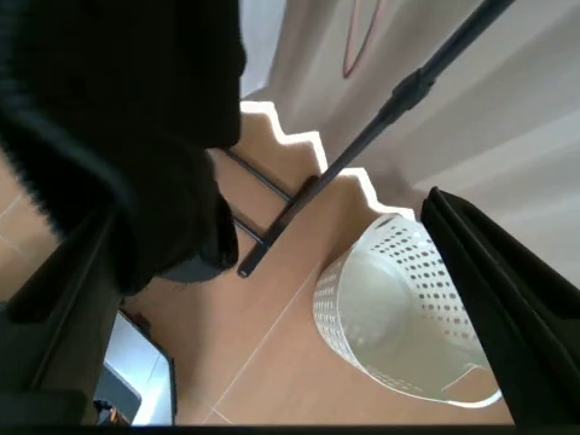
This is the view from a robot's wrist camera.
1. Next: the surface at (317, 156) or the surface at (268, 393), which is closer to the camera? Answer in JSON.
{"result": "surface at (268, 393)"}
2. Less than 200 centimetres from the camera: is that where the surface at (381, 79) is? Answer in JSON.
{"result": true}
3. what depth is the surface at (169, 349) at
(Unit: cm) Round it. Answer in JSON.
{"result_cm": 110}
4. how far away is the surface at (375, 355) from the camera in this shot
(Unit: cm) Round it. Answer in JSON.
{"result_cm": 120}
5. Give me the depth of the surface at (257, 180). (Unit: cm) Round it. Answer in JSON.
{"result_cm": 130}
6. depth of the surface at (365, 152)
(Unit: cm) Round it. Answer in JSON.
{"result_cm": 125}
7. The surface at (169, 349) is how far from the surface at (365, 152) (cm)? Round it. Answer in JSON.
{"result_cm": 83}
